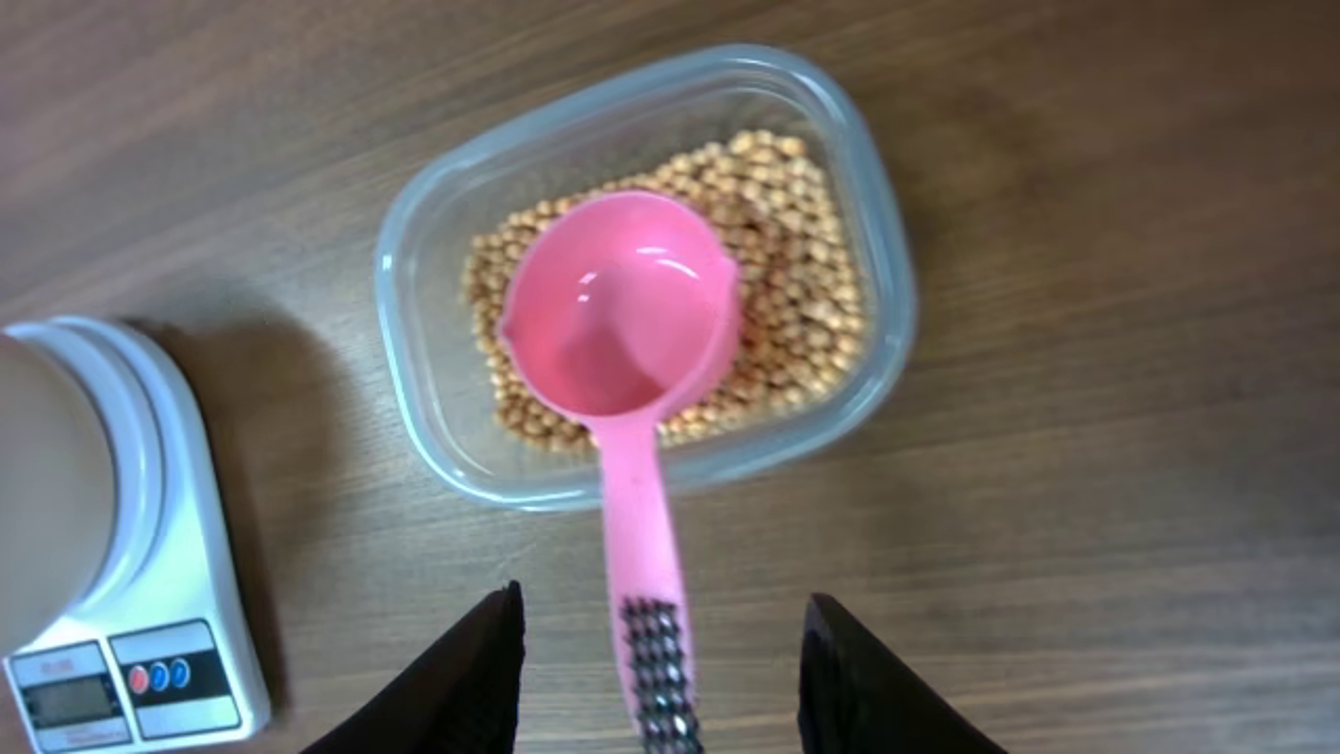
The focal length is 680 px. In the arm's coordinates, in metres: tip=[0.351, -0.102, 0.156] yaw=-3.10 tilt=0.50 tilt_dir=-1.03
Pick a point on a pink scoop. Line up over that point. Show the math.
Pink scoop: at (620, 313)
Spot straight below the gripper: (776, 472)
Offset right in the image ≈ -0.049 m
Offset up in the image ≈ 0.057 m
Image right, in the arm's axes = (cos(yaw), sin(yaw)) = (cos(-3.10), sin(-3.10)) = (-0.999, -0.042)
Image up, in the arm's axes = (-sin(yaw), cos(yaw)) = (0.042, -0.999)
Move = offset right × image right + offset up × image up = -0.049 × (-0.999, -0.042) + 0.057 × (0.042, -0.999) = (0.051, -0.055) m
Goal = tip + move = (0.351, -0.102) + (0.051, -0.055) = (0.402, -0.157) m
Distance to move = √(0.051² + (-0.055)²) = 0.075 m
Lined up before moving (within 0.02 m)? 0.075 ≥ 0.02, so no
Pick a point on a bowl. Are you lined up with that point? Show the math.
Bowl: at (681, 103)
Spot straight below the gripper: (776, 472)
Offset right in the image ≈ -0.023 m
Offset up in the image ≈ 0.116 m
Image right, in the arm's axes = (cos(yaw), sin(yaw)) = (cos(-3.10), sin(-3.10)) = (-0.999, -0.042)
Image up, in the arm's axes = (-sin(yaw), cos(yaw)) = (0.042, -0.999)
Move = offset right × image right + offset up × image up = -0.023 × (-0.999, -0.042) + 0.116 × (0.042, -0.999) = (0.028, -0.115) m
Goal = tip + move = (0.351, -0.102) + (0.028, -0.115) = (0.379, -0.217) m
Distance to move = √(0.028² + (-0.115)²) = 0.118 m
Lined up (within 0.02 m)? 0.118 ≥ 0.02, so no
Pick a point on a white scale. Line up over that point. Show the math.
White scale: at (137, 679)
Spot straight below the gripper: (776, 472)
Offset right in the image ≈ -0.307 m
Offset up in the image ≈ -0.113 m
Image right, in the arm's axes = (cos(yaw), sin(yaw)) = (cos(-3.10), sin(-3.10)) = (-0.999, -0.042)
Image up, in the arm's axes = (-sin(yaw), cos(yaw)) = (0.042, -0.999)
Move = offset right × image right + offset up × image up = -0.307 × (-0.999, -0.042) + (-0.113) × (0.042, -0.999) = (0.302, 0.126) m
Goal = tip + move = (0.351, -0.102) + (0.302, 0.126) = (0.653, 0.024) m
Distance to move = √(0.302² + 0.126²) = 0.327 m
Lined up before moving (within 0.02 m)? 0.327 ≥ 0.02, so no
